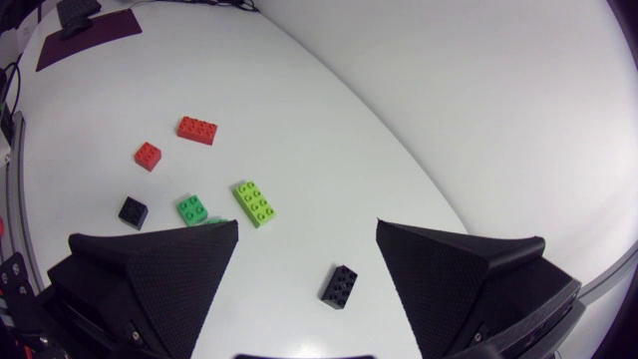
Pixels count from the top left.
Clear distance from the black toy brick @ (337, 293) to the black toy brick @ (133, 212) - 26.0 centimetres
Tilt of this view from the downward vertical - 44 degrees
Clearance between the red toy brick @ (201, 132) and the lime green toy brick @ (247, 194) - 9.0 centimetres
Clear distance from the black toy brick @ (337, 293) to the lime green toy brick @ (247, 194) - 12.4 centimetres
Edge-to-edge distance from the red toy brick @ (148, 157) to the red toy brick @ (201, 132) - 5.2 centimetres
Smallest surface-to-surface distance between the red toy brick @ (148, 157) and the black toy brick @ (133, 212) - 5.4 centimetres
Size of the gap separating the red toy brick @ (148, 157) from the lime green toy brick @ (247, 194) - 12.3 centimetres
